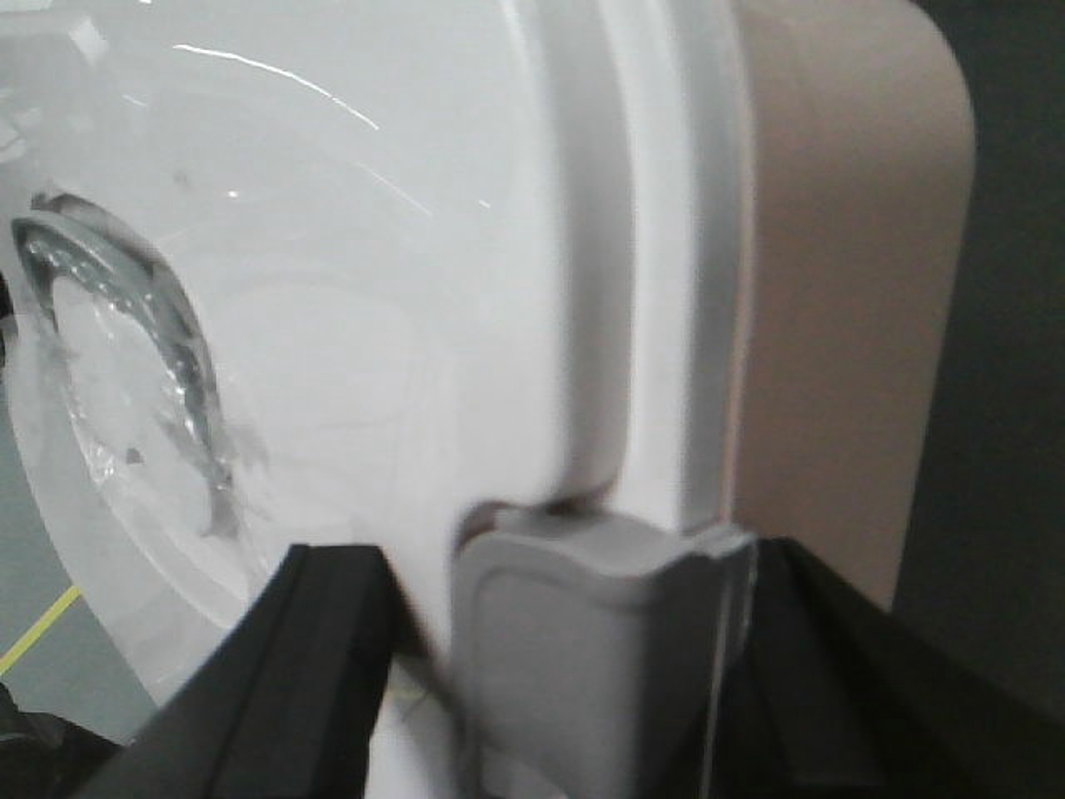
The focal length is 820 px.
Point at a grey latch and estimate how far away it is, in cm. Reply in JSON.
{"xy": [601, 625], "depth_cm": 8.2}
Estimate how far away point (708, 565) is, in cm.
8.4
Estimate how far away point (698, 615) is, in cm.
8.4
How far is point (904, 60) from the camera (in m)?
0.089
